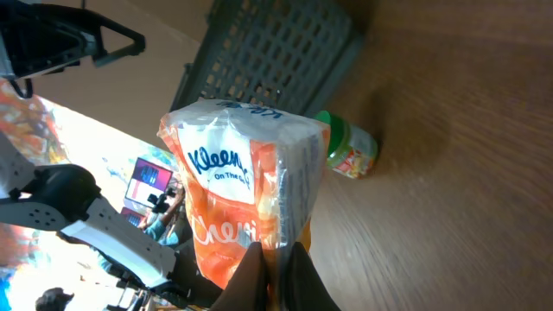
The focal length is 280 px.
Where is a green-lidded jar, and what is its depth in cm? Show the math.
Pixel: (352, 146)
Edges: (330, 167), (352, 125)
Span in pixels = √((352 - 330)² + (167 - 125)²) = 47 px
Real span ≈ 6.1 cm
Distance = focal length × real span / span in pixels = 280 × 6.1 / 47 = 36.3 cm
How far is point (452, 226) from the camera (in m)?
0.24
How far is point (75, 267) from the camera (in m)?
3.02
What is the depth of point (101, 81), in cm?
91.4
